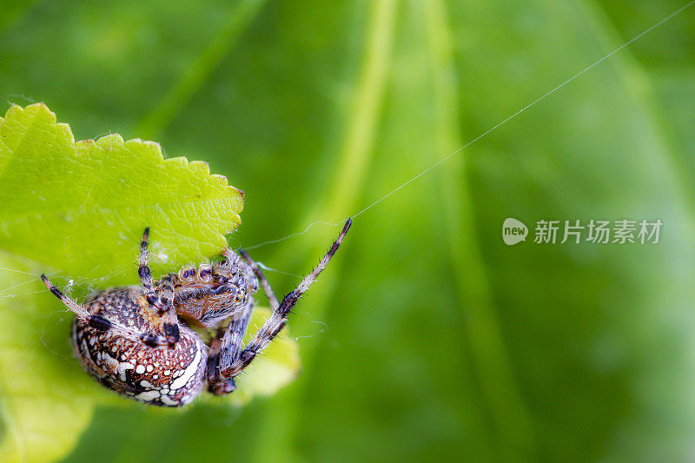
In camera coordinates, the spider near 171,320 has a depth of 4.7 cm.
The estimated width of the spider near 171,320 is 1.3 cm.
